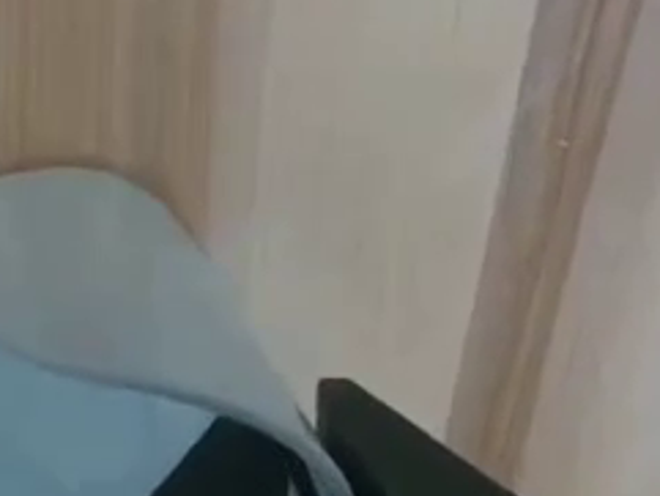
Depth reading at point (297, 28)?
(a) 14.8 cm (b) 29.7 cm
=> (a) 14.8 cm
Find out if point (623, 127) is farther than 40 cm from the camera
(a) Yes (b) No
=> (b) No
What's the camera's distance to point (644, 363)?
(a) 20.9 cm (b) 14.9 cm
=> (a) 20.9 cm
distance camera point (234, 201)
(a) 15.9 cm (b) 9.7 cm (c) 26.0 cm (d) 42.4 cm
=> (a) 15.9 cm
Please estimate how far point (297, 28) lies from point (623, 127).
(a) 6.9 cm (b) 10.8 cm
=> (a) 6.9 cm
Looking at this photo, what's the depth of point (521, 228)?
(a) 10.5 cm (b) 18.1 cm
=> (b) 18.1 cm
